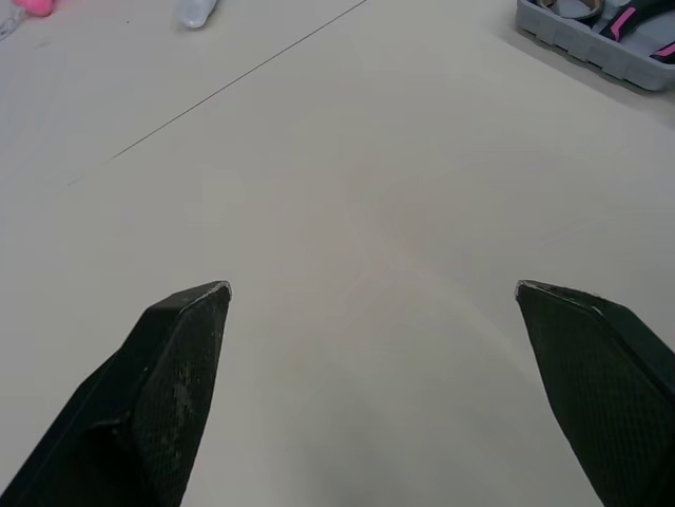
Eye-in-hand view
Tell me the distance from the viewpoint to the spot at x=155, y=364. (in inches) roughly 2.4 inches
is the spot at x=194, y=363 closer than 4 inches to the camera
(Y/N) Y
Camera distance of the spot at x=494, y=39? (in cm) roughly 29.4 centimetres
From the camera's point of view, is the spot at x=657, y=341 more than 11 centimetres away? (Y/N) N
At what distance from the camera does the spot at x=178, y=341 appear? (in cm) roughly 6.9 centimetres
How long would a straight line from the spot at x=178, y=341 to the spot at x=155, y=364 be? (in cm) roughly 0.8 centimetres
